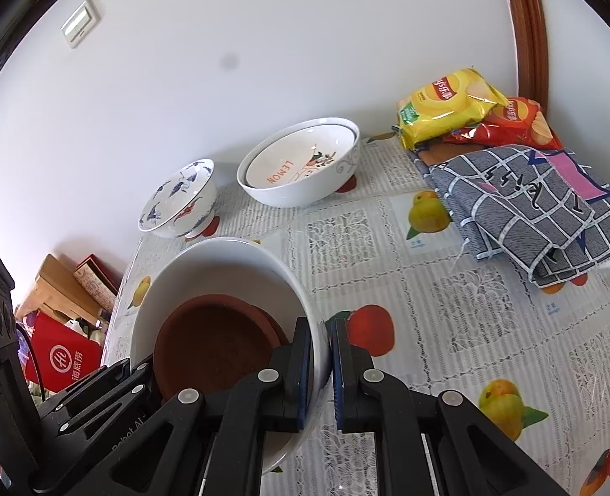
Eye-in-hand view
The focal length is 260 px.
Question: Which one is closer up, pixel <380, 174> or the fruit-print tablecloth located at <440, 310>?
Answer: the fruit-print tablecloth located at <440, 310>

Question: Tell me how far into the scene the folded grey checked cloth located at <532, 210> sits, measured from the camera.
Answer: 19.9 centimeters

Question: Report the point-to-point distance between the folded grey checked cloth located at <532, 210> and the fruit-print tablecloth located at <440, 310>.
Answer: 16.1 centimeters

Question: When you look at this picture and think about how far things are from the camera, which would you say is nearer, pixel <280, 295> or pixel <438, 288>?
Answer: pixel <280, 295>

